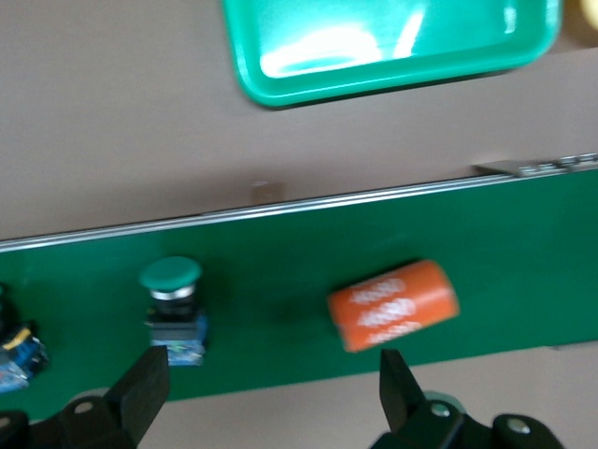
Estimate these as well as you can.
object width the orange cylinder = 47 mm
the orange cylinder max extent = 89 mm
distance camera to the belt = 276 mm
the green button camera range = 257 mm
